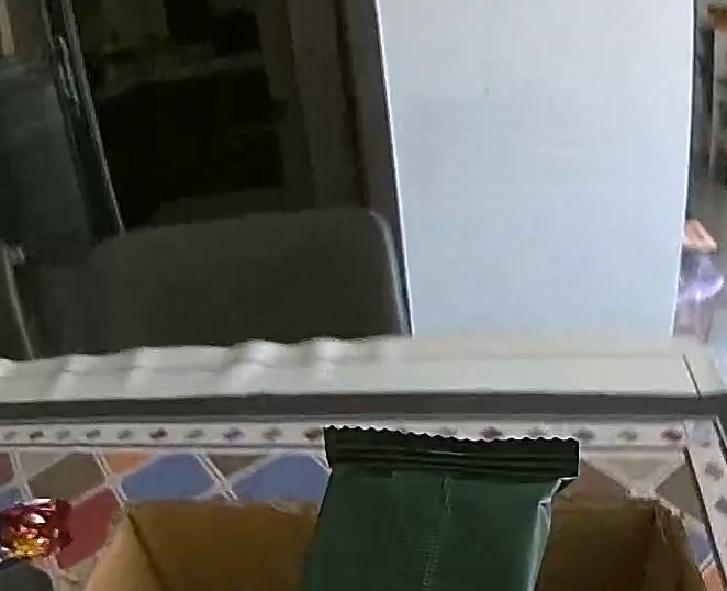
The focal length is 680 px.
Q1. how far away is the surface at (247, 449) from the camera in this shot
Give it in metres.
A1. Around 0.542 metres.

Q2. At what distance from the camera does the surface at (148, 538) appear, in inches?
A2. Around 10.9 inches.

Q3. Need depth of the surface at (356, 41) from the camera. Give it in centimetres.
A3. Around 125.8 centimetres.

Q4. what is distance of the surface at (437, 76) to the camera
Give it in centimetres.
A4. Around 127.1 centimetres.

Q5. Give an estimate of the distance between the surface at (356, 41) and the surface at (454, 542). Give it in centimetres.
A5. Around 126.9 centimetres.

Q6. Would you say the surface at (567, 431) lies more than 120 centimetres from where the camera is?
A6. No.

